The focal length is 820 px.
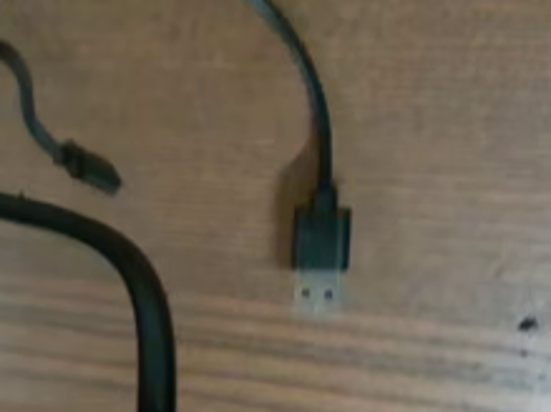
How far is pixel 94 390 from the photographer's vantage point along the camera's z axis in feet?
0.846

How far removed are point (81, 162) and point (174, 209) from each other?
3.0 centimetres

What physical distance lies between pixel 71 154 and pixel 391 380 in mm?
115

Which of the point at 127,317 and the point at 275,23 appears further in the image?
the point at 127,317

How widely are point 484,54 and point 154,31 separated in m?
0.084

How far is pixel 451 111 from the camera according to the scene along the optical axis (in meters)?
0.219

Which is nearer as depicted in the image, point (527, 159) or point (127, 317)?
point (527, 159)

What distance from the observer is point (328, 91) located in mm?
221

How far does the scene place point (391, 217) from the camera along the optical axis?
9.05 inches

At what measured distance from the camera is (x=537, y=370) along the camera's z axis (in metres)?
0.239

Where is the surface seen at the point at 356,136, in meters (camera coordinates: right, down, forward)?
(0.020, -0.018, 0.224)

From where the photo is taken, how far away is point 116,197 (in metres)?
0.236

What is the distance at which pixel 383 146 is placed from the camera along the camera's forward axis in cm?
22.4

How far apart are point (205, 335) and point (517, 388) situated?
0.090 metres

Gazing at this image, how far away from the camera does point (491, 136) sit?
0.221m

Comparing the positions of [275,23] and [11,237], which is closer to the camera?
[275,23]

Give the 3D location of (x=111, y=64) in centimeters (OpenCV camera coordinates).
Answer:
(-4.5, -3.9, 22.4)

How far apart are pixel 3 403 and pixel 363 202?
0.452 ft

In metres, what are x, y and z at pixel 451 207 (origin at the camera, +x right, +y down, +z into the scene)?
(0.046, 0.001, 0.227)

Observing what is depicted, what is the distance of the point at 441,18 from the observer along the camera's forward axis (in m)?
0.213

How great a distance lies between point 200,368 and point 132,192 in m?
0.059
